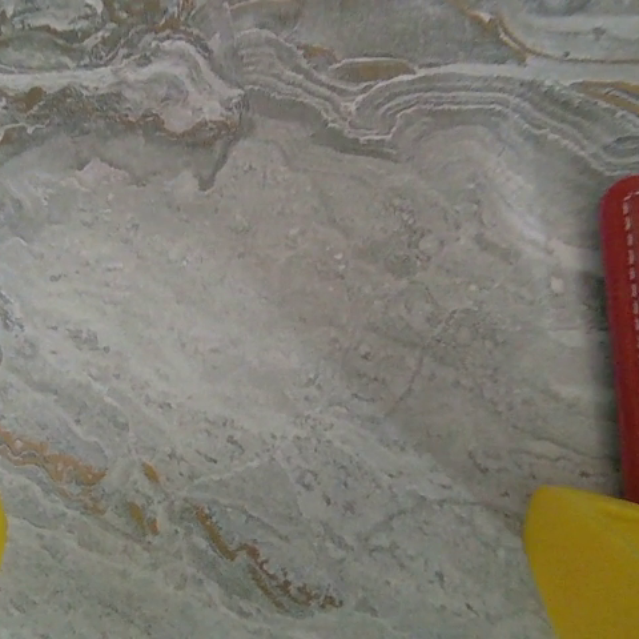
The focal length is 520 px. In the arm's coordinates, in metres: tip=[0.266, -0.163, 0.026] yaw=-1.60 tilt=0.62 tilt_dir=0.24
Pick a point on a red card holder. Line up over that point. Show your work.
Red card holder: at (638, 209)
Where the gripper would land: (273, 504)
Gap right in the picture ≈ 0.068 m
Gap up in the picture ≈ 0.053 m
Picture right, in the arm's axes = (cos(yaw), sin(yaw)) = (cos(-1.60), sin(-1.60)) = (-0.029, -1.000)
Picture up, in the arm's axes = (-sin(yaw), cos(yaw)) = (1.000, -0.029)
Move = gap right · picture right + gap up · picture up = 0.068 · (-0.029, -1.000) + 0.053 · (1.000, -0.029) = (0.051, -0.070) m
New position = tip + move = (0.266, -0.163) + (0.051, -0.070) = (0.317, -0.233) m
Length of the move = √(0.051² + (-0.070)²) = 0.087 m
Lined up to begin with (within 0.02 m)? 0.087 ≥ 0.02, so no
